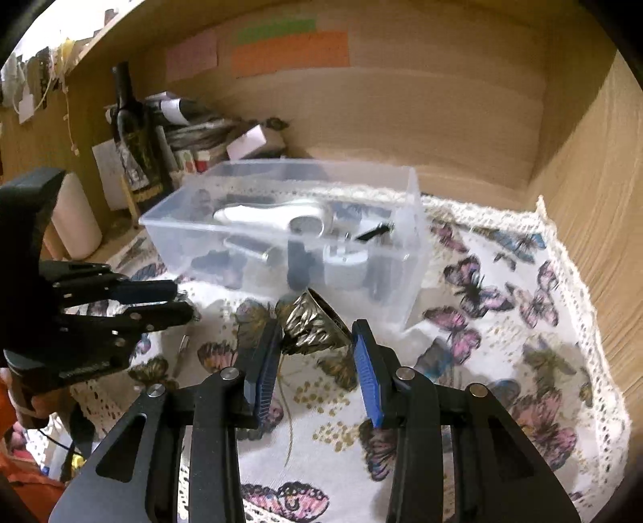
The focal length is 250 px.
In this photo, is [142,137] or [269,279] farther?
[142,137]

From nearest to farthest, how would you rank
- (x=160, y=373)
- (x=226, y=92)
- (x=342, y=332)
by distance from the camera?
1. (x=342, y=332)
2. (x=160, y=373)
3. (x=226, y=92)

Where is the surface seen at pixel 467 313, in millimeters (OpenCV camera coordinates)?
(135, 41, 188)

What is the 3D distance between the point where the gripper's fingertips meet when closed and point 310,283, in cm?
6.2

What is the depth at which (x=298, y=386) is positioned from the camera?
15.6 centimetres

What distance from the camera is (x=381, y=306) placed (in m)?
0.179

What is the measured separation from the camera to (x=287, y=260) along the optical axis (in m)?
0.176

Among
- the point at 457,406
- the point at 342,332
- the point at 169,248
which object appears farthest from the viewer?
the point at 169,248

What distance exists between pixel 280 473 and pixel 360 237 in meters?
0.217

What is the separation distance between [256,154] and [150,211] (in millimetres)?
210

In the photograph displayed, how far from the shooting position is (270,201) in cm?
35.8

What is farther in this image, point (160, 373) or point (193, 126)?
point (193, 126)

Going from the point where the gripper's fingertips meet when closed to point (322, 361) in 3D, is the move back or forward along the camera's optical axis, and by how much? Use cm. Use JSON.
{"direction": "forward", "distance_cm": 4.0}

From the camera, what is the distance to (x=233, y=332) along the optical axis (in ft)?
0.628

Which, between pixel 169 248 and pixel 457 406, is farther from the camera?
pixel 169 248

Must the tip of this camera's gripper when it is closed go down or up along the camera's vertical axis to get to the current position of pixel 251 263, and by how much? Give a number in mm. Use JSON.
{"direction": "up", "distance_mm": 39}

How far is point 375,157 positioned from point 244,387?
0.389 meters

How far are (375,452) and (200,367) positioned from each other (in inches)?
5.51

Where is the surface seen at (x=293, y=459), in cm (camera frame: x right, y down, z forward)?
(-1.3, 11.7, 11.7)

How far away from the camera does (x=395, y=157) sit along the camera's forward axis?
1.180 feet

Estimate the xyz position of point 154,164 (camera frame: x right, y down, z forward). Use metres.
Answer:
(-0.254, -0.161, 0.309)

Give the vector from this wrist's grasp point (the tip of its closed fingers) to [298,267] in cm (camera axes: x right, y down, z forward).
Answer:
(-1.3, -3.6, 4.9)

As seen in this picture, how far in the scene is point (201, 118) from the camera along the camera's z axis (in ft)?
1.154

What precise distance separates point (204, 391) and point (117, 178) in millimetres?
505

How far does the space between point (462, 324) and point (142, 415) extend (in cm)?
21.9

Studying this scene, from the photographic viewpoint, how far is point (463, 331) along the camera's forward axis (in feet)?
0.575

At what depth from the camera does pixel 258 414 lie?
68mm
